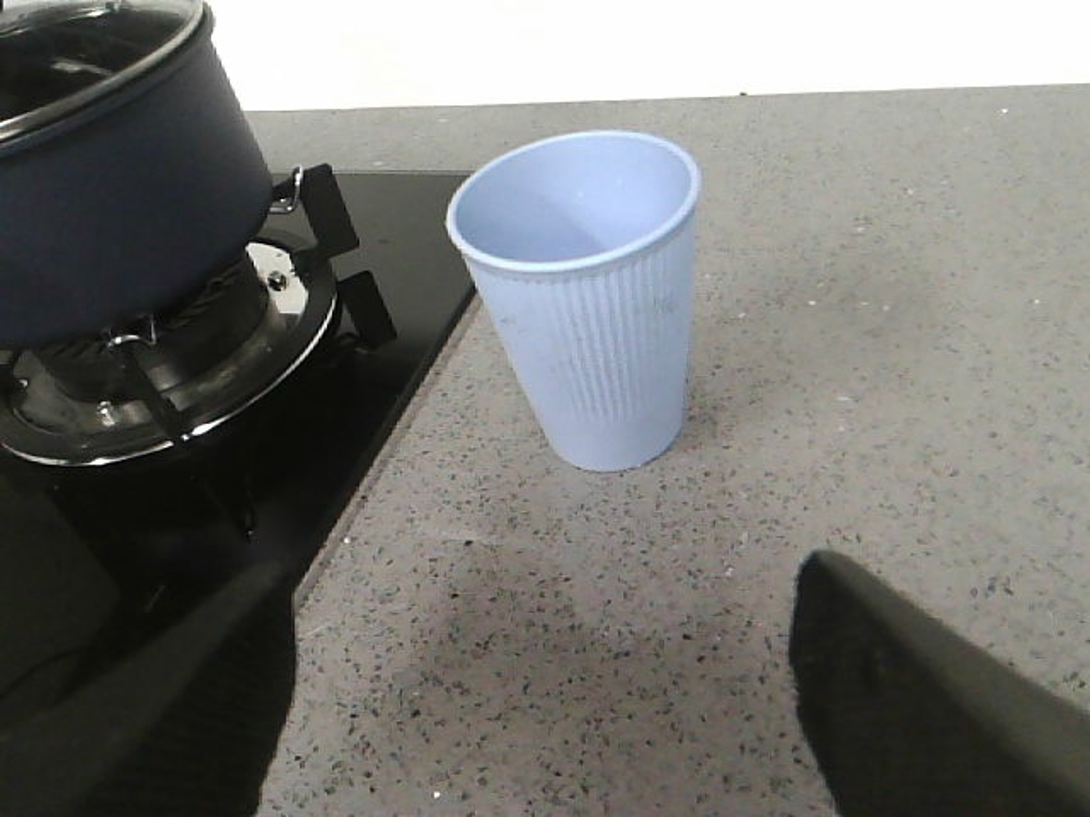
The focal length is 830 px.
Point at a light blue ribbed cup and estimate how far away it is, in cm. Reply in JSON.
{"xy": [588, 324], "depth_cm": 25.7}
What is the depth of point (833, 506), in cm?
29.2
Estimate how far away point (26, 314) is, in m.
0.321
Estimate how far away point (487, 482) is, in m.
0.329
